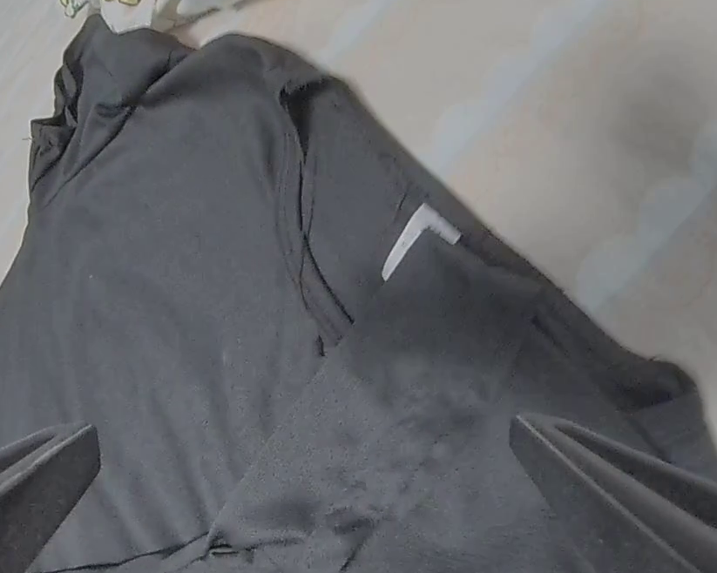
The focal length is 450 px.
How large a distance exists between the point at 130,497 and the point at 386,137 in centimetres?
22.2

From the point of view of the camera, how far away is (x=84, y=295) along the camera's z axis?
246mm

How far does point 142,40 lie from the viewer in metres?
0.21

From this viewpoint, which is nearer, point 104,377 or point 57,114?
point 104,377

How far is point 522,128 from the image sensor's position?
16.2cm

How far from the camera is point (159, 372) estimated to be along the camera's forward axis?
0.22 metres

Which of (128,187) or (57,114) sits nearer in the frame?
(128,187)

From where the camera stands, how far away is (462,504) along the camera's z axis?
14.5 centimetres

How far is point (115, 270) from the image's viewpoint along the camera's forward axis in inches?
9.32

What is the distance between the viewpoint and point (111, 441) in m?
0.23

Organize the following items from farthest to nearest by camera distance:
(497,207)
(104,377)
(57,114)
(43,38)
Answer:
(43,38), (57,114), (104,377), (497,207)

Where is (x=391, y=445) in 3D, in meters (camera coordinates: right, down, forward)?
(0.013, 0.058, 0.164)

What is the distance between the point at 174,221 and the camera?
223mm

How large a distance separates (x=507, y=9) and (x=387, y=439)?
178 millimetres

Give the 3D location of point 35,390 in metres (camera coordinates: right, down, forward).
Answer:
(-0.214, 0.079, 0.260)

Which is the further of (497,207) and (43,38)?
(43,38)

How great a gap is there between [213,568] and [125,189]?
0.684ft

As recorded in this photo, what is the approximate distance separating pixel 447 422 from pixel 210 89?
19.6 centimetres

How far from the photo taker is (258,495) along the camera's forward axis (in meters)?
0.18

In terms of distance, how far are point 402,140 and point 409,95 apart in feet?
0.07

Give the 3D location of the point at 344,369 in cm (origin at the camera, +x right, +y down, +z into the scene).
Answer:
(-0.5, 3.2, 17.6)

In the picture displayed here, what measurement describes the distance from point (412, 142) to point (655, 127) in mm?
93

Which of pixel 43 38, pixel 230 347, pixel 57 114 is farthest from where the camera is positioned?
pixel 43 38
